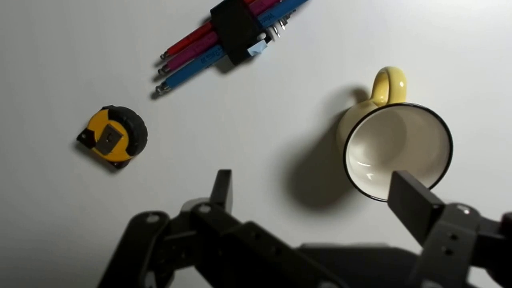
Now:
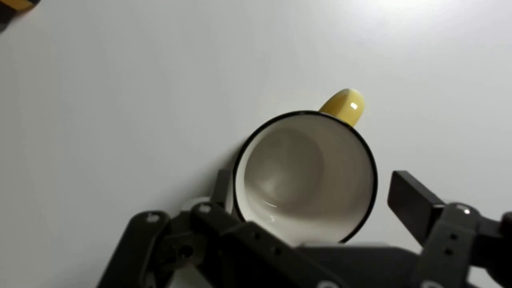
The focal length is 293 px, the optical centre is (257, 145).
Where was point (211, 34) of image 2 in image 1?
[252, 162]
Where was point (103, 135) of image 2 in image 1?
hidden
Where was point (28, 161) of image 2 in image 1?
hidden
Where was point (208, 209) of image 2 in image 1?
on the gripper
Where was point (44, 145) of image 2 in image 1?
hidden
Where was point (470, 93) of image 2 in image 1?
[455, 196]
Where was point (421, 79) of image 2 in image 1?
hidden
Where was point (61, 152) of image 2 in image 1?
hidden
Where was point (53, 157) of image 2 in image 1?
hidden
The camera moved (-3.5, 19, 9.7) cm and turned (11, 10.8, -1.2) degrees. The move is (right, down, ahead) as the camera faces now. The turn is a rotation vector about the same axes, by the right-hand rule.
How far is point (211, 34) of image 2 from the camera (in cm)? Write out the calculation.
Same point in image 1: (252, 162)
Lens distortion: small
Without the rotation = (252, 162) rotated by (-11, -10.8, 1.2) degrees = (194, 220)
Shift in y = 220 − 34 = 186 px
Pixels from centre = 220 − 145 = 75 px
Depth = (focal length × move down − pixels from centre × move ahead) / shift = (293 × 19 − 75 × 9.7) / 186 = (5567 − 727.5) / 186 = 4839.5 / 186 = 26.0 cm
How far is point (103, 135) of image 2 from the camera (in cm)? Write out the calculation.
Same point in image 1: hidden, so can't triangulate
Depth ≈ 25.9 cm
